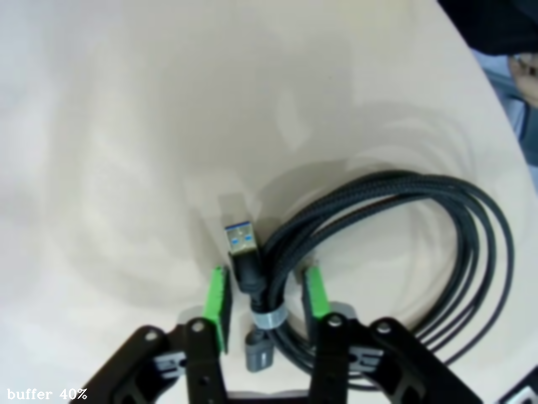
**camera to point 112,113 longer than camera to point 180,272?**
Nope

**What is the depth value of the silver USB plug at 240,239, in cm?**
13.1 centimeters

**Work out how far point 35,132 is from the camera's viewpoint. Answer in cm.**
10.7 centimeters

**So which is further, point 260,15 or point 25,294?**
Point 25,294

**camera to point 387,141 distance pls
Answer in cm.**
12.9 centimeters

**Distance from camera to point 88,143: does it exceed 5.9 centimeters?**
Yep

